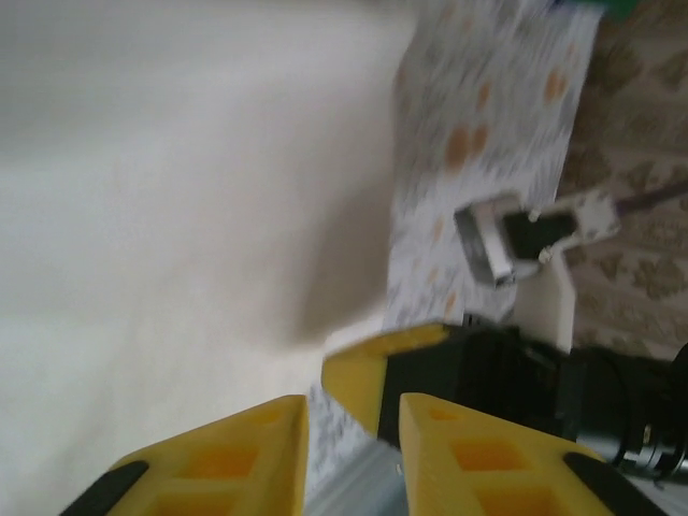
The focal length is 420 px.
[INFO] closer to camera (the spot at pixel 569,72 vs the cream shirt at 161,215): cream shirt at 161,215
[INFO] 3D distance between the cream shirt at 161,215 and the spot at pixel 569,72 (inches): 20.6
[INFO] the spot at pixel 227,122 distance to camera (inches): 7.1
[INFO] distance camera to the spot at pixel 74,274 (inches): 6.0
[INFO] more distant: the spot at pixel 332,128 or the spot at pixel 90,291: spot at pixel 332,128
